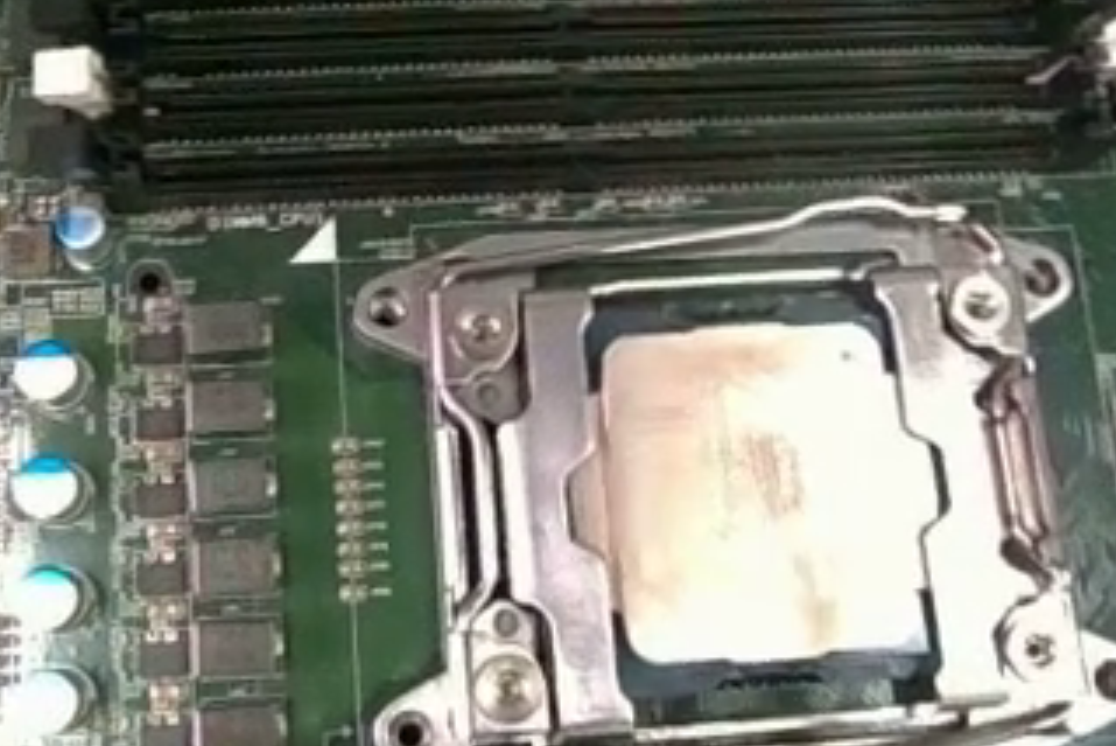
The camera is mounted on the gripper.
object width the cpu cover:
4.5 centimetres.
